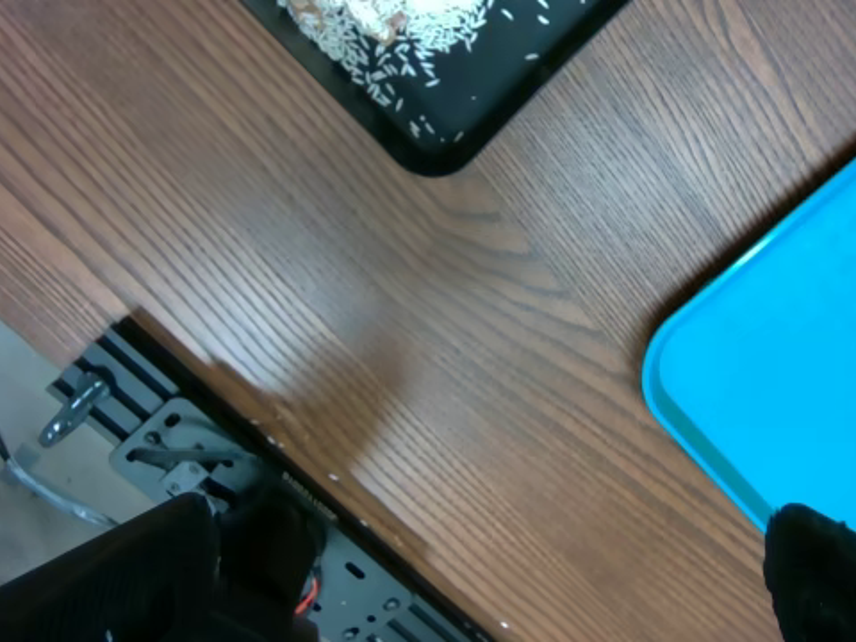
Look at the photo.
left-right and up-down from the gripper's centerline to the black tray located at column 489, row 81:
3 millimetres to the left and 53 millimetres up
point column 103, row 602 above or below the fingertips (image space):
below
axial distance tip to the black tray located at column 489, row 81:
256 millimetres
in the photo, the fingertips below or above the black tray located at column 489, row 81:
below
